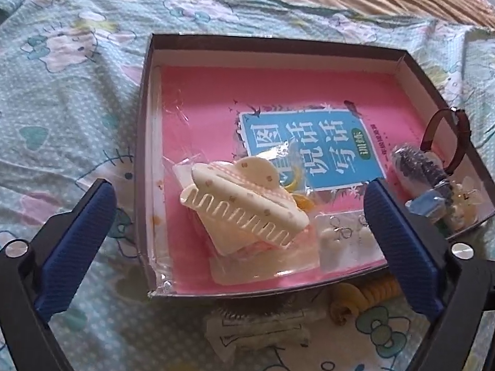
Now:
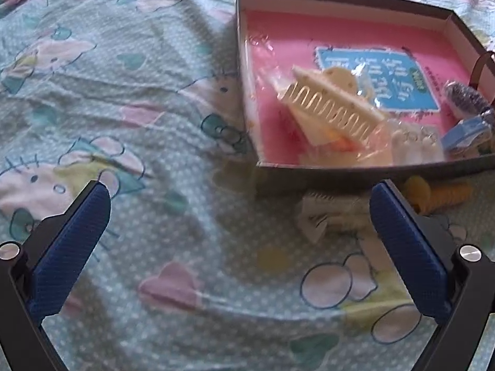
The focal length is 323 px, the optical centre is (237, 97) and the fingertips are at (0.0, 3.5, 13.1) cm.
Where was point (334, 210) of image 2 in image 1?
[244, 332]
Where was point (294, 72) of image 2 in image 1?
[194, 175]
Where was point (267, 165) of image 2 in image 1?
[162, 294]
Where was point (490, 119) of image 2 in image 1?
[444, 191]
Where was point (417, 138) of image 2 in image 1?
[353, 232]
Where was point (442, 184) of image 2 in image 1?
[380, 282]
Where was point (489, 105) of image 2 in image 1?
[444, 173]
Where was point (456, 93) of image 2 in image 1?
[405, 162]
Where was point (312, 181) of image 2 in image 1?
[219, 300]
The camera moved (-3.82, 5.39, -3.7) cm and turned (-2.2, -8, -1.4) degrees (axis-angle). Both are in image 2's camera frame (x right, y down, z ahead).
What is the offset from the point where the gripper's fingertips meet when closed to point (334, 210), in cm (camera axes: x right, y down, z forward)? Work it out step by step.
In image 1: (244, 332)
Lens distortion: too large to triangulate
Depth by eye ≈ 18.2 cm
Right of the camera ≈ 5.9 cm
Down from the camera ≈ 6.9 cm
Offset = (right, down, depth) − fingertips = (5.9, 6.9, 18.2) − (0.0, 3.5, 13.1) = (5.9, 3.4, 5.1) cm
Is that point where the fingertips would close? no
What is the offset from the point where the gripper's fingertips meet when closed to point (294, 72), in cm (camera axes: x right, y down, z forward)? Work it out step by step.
In image 1: (194, 175)
Lens distortion: small
Without the rotation = (194, 175) rotated by (2.2, 8, 1.4) degrees = (238, 161)
Parallax in y = 161 − 72 = 89 px
Pixels from centre = 161 − 97 = 64 px
Depth = (focal length × move down − pixels from centre × move ahead) / parallax = (323 × 5.39 − 64 × (-3.7)) / 89 = (1740.97 − (-236.8)) / 89 = 1977.77 / 89 = 22.2 cm
Right of the camera = (x − centre x) × depth / focal length = (294 − 237) × 22.2 / 323 = 3.9 cm
Down from the camera = (y − centre y) × depth / focal length = (72 − 97) × 22.2 / 323 = -1.7 cm
Offset = (right, down, depth) − fingertips = (3.9, -1.7, 22.2) − (0.0, 3.5, 13.1) = (3.9, -5.2, 9.1) cm
Is that point where the fingertips would close? no
